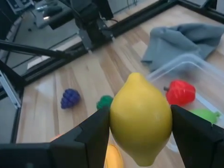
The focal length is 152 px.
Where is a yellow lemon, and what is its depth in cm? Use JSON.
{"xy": [140, 118], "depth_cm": 8.8}
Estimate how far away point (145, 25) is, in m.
0.607
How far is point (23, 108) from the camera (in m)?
0.530
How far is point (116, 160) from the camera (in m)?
0.290
